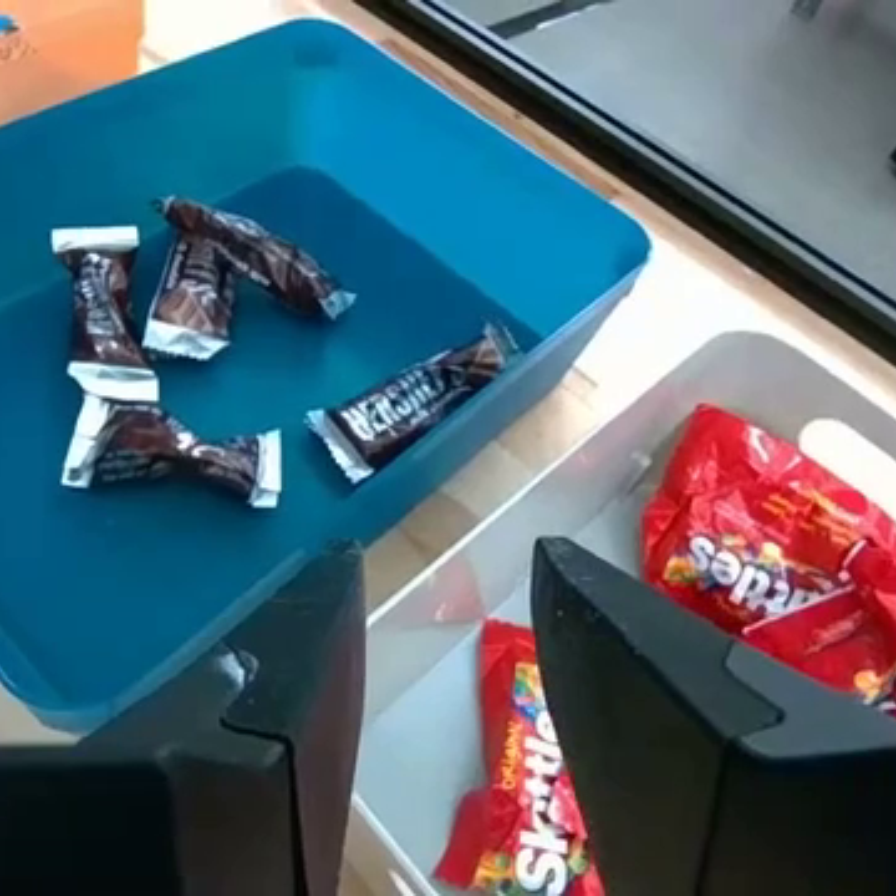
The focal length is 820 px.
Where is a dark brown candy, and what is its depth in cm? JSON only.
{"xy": [272, 260], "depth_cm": 31.4}
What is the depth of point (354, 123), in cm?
36.0
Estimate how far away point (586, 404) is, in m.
0.33
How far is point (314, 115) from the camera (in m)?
0.37
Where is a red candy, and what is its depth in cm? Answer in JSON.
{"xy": [521, 837], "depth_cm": 21.6}
